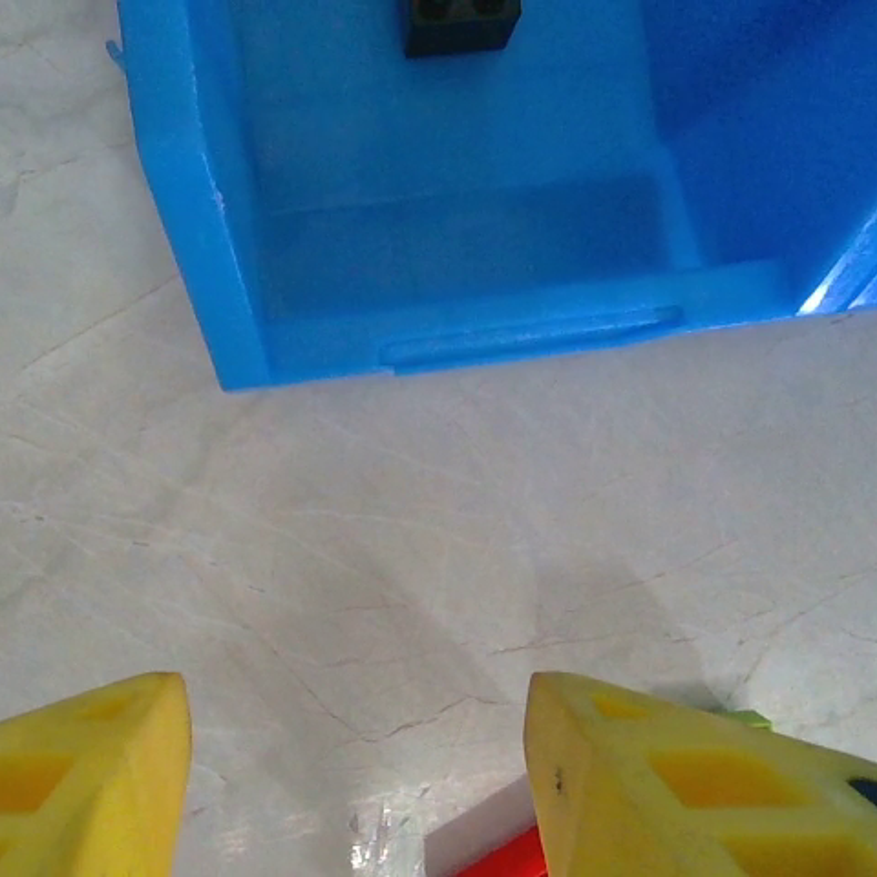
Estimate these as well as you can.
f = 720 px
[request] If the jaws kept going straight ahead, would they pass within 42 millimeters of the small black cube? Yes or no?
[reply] No.
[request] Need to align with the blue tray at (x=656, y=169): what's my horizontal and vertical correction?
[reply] Approximately 95 millimeters right and 51 millimeters up.
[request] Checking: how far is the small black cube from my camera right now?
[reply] Looks like 209 millimeters.
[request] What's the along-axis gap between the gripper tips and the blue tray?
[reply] Approximately 169 millimeters.
